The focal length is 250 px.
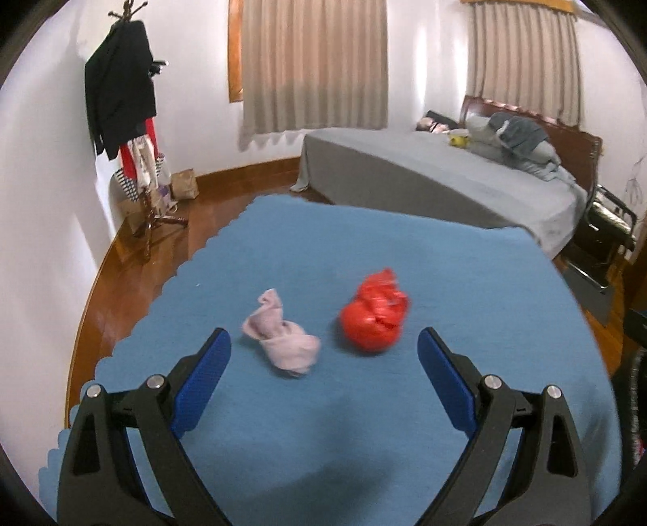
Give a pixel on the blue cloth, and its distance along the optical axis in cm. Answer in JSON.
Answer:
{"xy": [364, 259], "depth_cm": 33.1}

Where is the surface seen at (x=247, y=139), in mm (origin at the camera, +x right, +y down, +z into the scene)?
(-725, -1170, 2023)

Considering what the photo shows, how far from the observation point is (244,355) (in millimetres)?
213

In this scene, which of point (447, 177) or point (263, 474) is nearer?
point (263, 474)

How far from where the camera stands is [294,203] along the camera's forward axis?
48.6 cm

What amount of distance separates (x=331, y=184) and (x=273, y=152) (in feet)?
3.081

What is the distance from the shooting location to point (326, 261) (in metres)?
0.329

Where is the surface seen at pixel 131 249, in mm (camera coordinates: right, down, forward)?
(-1338, -109, 1329)

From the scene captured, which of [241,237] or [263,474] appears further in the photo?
[241,237]

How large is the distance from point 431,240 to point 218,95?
2.228 meters

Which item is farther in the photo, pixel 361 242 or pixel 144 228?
pixel 144 228

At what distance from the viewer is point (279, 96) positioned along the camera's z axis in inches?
72.39

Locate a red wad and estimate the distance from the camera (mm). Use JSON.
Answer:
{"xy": [375, 319], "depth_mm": 202}

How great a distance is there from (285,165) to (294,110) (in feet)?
1.849

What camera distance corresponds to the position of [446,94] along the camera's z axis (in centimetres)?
246.2

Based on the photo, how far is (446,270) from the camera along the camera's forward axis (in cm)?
30.8

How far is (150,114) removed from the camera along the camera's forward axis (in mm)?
807

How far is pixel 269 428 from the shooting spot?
157 millimetres

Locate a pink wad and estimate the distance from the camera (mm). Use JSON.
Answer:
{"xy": [280, 333], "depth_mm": 198}

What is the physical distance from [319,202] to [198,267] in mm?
1523
